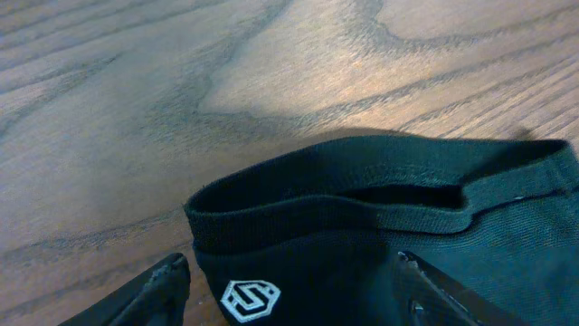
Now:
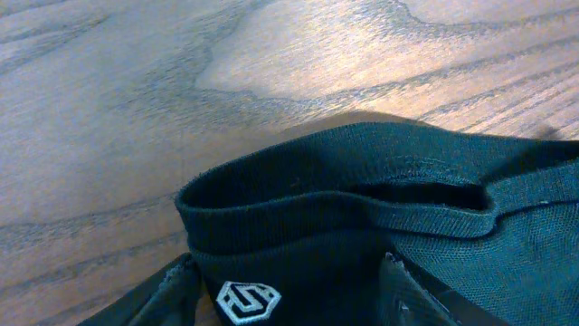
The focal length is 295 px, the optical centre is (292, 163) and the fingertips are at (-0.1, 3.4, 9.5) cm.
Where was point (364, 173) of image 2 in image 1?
[348, 180]
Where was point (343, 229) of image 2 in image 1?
[334, 230]
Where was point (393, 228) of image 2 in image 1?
[379, 227]
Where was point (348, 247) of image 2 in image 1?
[339, 245]
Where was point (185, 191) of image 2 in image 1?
[193, 199]
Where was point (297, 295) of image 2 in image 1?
[295, 291]
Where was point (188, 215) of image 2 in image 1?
[196, 220]
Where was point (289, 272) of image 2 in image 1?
[287, 268]
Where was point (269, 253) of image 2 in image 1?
[268, 254]
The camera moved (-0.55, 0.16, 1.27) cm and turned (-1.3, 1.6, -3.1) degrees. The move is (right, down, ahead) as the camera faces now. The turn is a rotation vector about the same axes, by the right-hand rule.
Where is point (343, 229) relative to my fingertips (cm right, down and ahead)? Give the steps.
Match in image 1: (334, 230)
Lens distortion: small
With the camera's turn undone = (334, 230) rotated by (1.3, -1.6, 3.1) degrees = (322, 225)
Disparity in x = 322 - 343 = -21 px
Pixels from centre = 322 - 292 = 30 px
Depth = (focal length * move right - pixels from centre * move ahead) / disparity = (295 * (-0.55) - 30 * 1.27) / (-21) = (-162.25 - 38.1) / (-21) = -200.35 / (-21) = 9.5 cm
Right of the camera = (x - centre x) * depth / focal length = (343 - 292) * 9.5 / 295 = 1.6 cm
Down from the camera = (y - centre y) * depth / focal length = (229 - 163) * 9.5 / 295 = 2.1 cm
Offset = (right, down, depth) - fingertips = (1.6, 2.1, 9.5) - (-0.1, 3.4, 9.5) = (1.7, -1.3, 0.0) cm
Between the fingers? maybe
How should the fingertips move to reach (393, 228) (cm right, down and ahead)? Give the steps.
Match in image 1: (379, 227)
Lens distortion: small
With the camera's turn undone = (379, 227) rotated by (1.3, -1.6, 3.1) degrees = (366, 224)
Disparity in x = 366 - 393 = -27 px
Pixels from centre = 366 - 292 = 74 px
Depth = (focal length * move right - pixels from centre * move ahead) / disparity = (295 * (-0.55) - 74 * 1.27) / (-27) = (-162.25 - 93.98) / (-27) = -256.23 / (-27) = 9.5 cm
Right of the camera = (x - centre x) * depth / focal length = (393 - 292) * 9.5 / 295 = 3.3 cm
Down from the camera = (y - centre y) * depth / focal length = (228 - 163) * 9.5 / 295 = 2.1 cm
Offset = (right, down, depth) - fingertips = (3.3, 2.1, 9.5) - (-0.1, 3.4, 9.5) = (3.4, -1.3, 0.0) cm
Between the fingers? maybe
